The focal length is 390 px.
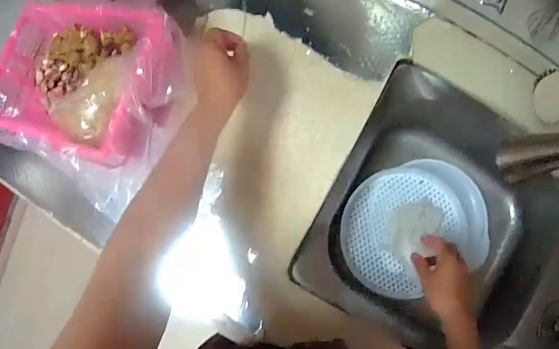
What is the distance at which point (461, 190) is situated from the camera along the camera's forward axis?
0.671 meters

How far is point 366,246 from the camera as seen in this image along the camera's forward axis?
681mm

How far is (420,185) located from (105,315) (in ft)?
1.867

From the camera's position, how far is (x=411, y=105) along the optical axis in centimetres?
59.1

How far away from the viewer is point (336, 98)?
1.829ft

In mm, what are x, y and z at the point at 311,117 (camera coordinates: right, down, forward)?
(46, -82, 557)

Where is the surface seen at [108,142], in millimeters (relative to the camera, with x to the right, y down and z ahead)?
(-222, -48, 480)

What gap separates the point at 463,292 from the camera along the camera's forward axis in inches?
18.05

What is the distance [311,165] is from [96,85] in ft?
1.054

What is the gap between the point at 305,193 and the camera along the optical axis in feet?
1.777

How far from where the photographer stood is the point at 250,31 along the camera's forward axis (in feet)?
1.914

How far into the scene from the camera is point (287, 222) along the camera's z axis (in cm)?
53.8

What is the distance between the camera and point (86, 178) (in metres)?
0.557

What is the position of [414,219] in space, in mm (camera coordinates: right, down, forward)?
(229, 71, 636)
